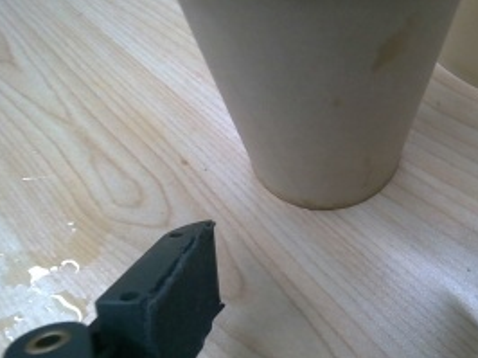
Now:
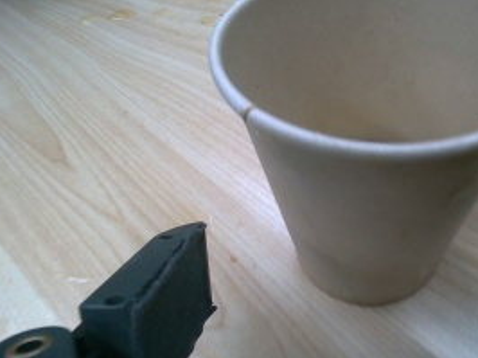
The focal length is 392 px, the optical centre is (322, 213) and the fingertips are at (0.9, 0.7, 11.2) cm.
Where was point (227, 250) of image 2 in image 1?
[178, 153]
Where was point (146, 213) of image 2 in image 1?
[96, 115]
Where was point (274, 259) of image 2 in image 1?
[226, 163]
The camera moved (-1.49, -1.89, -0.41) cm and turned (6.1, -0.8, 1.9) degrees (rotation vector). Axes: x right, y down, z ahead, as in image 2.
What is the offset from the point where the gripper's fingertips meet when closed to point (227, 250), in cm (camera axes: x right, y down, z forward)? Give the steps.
In image 1: (178, 153)
Lens distortion: small
With the camera's turn undone = (178, 153) rotated by (-6.1, 0.8, -1.9) degrees = (184, 200)
Parallax in y = 200 − 250 = -50 px
Pixels from centre = 200 − 213 = -13 px
Depth = (focal length × move down − pixels from centre × move ahead) ÷ parallax = (392 × (-1.89) − (-13) × (-0.41)) ÷ (-50) = (-740.88 − 5.33) ÷ (-50) = -746.21 ÷ (-50) = 14.9 cm
Right of the camera = (x − centre x) × depth ÷ focal length = (227 − 322) × 14.9 ÷ 392 = -3.6 cm
Down from the camera = (y − centre y) × depth ÷ focal length = (250 − 213) × 14.9 ÷ 392 = 1.4 cm
Offset = (right, down, depth) − fingertips = (-3.6, 1.4, 14.9) − (0.9, 0.7, 11.2) = (-4.5, 0.7, 3.7) cm
If I closed now, would that point be between the fingertips? no
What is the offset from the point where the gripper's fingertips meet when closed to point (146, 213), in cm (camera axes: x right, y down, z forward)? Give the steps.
In image 1: (96, 115)
Lens distortion: small
With the camera's turn undone = (96, 115) rotated by (-6.1, 0.8, -1.9) degrees = (105, 166)
Parallax in y = 166 − 213 = -47 px
Pixels from centre = 166 − 213 = -47 px
Depth = (focal length × move down − pixels from centre × move ahead) ÷ parallax = (392 × (-1.89) − (-47) × (-0.41)) ÷ (-47) = (-740.88 − 19.27) ÷ (-47) = -760.15 ÷ (-47) = 16.2 cm
Right of the camera = (x − centre x) × depth ÷ focal length = (146 − 322) × 16.2 ÷ 392 = -7.3 cm
Down from the camera = (y − centre y) × depth ÷ focal length = (213 − 213) × 16.2 ÷ 392 = 0.0 cm
Offset = (right, down, depth) − fingertips = (-7.3, 0.0, 16.2) − (0.9, 0.7, 11.2) = (-8.2, -0.7, 5.0) cm
If I closed now, would that point be between the fingertips? no
